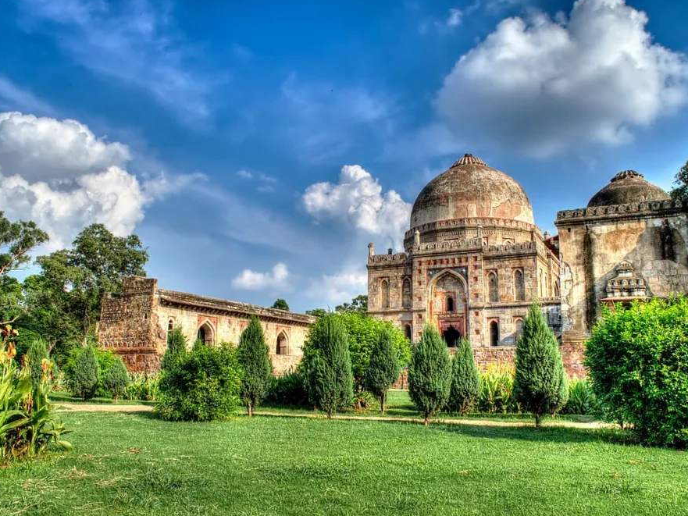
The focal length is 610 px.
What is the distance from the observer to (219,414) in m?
13.7

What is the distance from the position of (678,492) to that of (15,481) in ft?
24.1

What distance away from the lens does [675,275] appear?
844 inches

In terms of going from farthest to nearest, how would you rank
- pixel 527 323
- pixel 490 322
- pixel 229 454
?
1. pixel 490 322
2. pixel 527 323
3. pixel 229 454

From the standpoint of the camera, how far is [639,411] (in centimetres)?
1066

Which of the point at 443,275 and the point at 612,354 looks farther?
the point at 443,275

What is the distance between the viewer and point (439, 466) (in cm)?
797

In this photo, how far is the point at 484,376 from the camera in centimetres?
1868

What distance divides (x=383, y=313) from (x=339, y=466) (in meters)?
27.9

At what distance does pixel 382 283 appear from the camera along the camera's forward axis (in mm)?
36418

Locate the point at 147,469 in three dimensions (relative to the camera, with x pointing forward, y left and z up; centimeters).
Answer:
(760, 241, -259)

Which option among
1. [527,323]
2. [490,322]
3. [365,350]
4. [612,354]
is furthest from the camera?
[490,322]

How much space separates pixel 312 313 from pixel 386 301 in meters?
12.5

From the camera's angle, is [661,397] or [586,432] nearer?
[661,397]

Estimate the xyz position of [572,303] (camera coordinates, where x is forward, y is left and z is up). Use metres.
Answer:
(22.15, -8.37, -1.66)

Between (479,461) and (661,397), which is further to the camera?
(661,397)

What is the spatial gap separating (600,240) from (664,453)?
46.0 feet

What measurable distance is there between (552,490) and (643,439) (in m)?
5.14

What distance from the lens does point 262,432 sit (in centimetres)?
1184

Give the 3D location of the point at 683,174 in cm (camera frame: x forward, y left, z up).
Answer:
(3019, -1704, 419)

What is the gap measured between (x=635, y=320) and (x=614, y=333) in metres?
0.45

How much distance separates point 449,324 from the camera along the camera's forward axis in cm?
3415

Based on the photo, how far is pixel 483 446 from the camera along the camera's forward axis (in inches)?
390
